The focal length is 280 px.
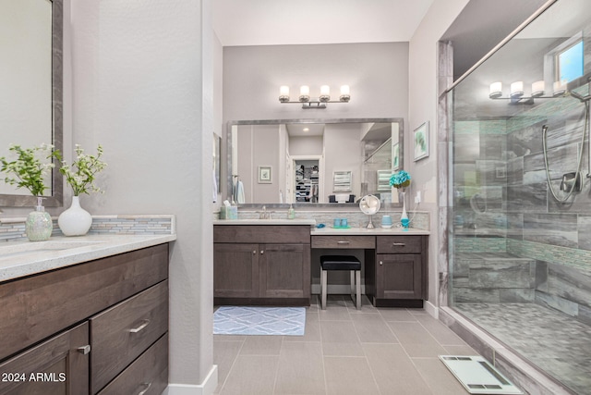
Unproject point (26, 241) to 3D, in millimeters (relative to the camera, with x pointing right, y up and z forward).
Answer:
(-1112, -183, 1170)

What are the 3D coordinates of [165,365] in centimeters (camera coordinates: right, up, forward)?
(-64, -83, 140)

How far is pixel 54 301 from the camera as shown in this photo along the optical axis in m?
0.78

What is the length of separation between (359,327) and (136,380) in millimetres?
1772

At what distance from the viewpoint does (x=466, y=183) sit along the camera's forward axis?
263cm

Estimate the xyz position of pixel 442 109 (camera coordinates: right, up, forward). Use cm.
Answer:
(135, 81, 260)

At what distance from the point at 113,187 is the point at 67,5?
99cm

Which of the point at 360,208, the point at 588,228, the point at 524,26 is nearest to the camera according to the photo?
the point at 524,26

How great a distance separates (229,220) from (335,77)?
6.90ft

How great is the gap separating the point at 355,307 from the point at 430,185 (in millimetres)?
1424

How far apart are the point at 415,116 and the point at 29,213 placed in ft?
10.9

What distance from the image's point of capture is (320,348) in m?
2.05

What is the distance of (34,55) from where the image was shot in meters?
1.33

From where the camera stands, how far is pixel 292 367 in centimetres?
181

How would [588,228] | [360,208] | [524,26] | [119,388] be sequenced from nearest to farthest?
[119,388] < [524,26] < [588,228] < [360,208]

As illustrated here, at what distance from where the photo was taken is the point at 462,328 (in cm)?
219

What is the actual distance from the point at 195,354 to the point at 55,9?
187cm

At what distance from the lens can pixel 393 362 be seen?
187 centimetres

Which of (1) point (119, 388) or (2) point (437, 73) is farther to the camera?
(2) point (437, 73)

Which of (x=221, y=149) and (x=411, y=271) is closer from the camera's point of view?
(x=411, y=271)

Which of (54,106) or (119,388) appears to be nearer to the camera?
(119,388)

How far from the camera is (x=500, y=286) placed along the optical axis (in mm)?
2730

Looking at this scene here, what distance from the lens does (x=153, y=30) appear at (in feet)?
4.87
